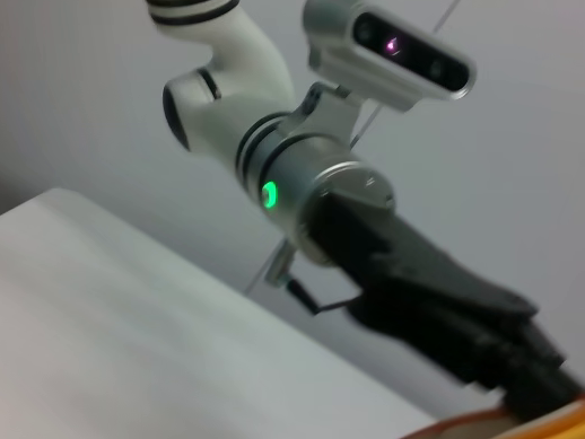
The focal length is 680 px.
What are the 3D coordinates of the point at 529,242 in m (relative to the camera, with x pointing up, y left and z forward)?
(-0.026, -0.271, 0.784)

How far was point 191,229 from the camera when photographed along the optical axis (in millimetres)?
792

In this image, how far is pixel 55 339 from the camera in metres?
0.503

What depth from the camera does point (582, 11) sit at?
711 millimetres

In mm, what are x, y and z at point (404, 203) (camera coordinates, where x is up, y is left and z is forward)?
(18, -128, 775)

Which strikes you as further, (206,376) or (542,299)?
(542,299)

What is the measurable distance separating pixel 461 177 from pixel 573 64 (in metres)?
0.165

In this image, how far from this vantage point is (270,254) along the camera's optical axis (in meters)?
0.799

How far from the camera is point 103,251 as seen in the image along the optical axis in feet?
2.167

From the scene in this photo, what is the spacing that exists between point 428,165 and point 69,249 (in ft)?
1.276

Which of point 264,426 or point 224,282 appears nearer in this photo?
point 264,426

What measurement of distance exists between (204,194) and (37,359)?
0.339 metres

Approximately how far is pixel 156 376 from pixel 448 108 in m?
0.422

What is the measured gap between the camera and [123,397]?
48.7 centimetres

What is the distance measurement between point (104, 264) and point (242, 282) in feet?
0.686

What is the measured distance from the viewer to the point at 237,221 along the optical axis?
78.7 cm

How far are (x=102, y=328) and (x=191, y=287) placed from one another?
6.33 inches

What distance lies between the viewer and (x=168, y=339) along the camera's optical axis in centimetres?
59.2

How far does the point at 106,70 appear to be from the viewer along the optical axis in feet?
2.442

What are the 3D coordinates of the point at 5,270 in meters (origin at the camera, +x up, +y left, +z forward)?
(-0.039, 0.221, 0.536)

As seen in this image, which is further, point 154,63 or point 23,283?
point 154,63
